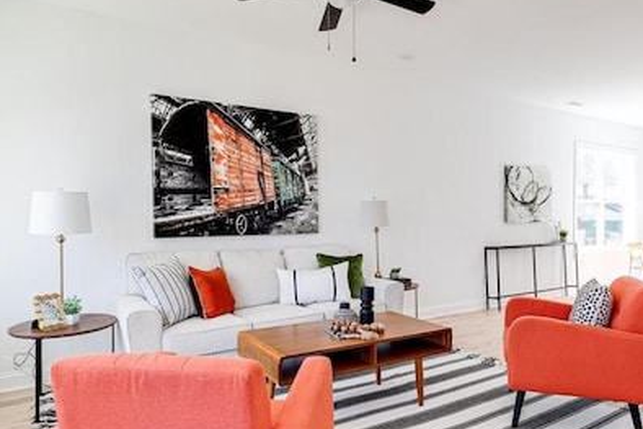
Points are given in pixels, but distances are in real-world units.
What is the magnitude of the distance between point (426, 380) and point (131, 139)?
9.46 ft

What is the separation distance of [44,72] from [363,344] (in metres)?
2.96

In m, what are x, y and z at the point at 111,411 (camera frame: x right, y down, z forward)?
(-0.57, 0.54, 1.34)

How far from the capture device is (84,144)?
147 inches

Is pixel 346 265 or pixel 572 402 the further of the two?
pixel 346 265

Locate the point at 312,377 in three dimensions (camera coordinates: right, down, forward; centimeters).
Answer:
(-3, 59, 176)

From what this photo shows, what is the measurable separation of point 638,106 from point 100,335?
707 centimetres

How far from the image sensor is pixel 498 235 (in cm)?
621

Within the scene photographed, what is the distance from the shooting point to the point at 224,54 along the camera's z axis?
4.30m

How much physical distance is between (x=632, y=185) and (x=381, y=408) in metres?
7.18

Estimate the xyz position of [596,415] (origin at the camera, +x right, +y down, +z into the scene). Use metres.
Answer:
(1.64, 1.20, 2.85)

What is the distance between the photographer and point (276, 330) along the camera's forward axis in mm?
3149

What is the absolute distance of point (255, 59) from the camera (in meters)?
4.45

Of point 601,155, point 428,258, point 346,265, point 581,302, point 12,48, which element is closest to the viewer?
point 581,302

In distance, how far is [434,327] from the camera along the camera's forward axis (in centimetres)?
310

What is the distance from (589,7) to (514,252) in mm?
3557

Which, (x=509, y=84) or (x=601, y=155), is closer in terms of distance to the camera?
(x=509, y=84)

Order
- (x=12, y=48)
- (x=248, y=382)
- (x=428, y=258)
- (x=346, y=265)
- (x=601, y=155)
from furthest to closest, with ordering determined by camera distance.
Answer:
1. (x=601, y=155)
2. (x=428, y=258)
3. (x=346, y=265)
4. (x=12, y=48)
5. (x=248, y=382)

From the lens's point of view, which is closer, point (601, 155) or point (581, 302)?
point (581, 302)

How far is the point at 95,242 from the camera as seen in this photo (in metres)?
3.77

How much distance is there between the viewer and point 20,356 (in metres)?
3.51

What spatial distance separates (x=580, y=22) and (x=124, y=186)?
376 centimetres

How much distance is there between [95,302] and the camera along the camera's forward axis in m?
3.76
